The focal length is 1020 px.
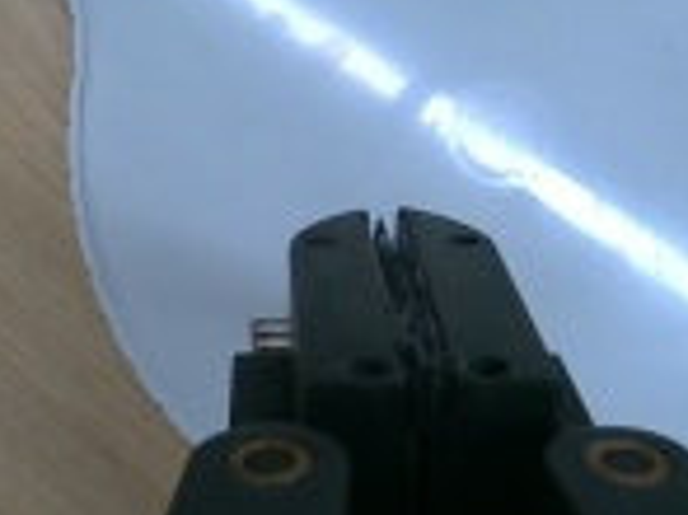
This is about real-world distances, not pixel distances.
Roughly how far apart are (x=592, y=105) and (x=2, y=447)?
0.138 metres

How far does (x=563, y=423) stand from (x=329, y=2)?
0.135m

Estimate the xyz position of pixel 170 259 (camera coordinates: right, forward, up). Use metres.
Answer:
(-0.034, 0.198, 0.000)

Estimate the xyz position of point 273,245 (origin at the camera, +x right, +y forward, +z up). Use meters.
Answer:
(-0.014, 0.198, 0.002)

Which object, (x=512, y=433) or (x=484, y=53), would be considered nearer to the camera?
(x=512, y=433)

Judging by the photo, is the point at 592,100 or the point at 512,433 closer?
the point at 512,433

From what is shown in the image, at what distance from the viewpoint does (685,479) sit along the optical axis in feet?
0.233

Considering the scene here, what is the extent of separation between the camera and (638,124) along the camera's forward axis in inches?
7.79

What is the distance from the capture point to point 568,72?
0.651ft

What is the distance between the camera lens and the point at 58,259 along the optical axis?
211 mm

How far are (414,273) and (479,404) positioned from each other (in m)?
0.028

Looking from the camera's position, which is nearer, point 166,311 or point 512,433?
point 512,433

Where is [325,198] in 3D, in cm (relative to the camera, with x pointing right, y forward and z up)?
(-0.4, 19.8, 1.1)

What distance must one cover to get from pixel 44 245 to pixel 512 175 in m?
0.097

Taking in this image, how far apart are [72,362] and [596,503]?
160 mm

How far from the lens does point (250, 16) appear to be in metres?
0.199

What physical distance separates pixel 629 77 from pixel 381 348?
0.131 meters

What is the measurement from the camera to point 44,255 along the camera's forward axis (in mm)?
211

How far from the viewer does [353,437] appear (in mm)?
81

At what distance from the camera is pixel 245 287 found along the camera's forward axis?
0.197m

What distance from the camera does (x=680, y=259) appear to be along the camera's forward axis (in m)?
0.196
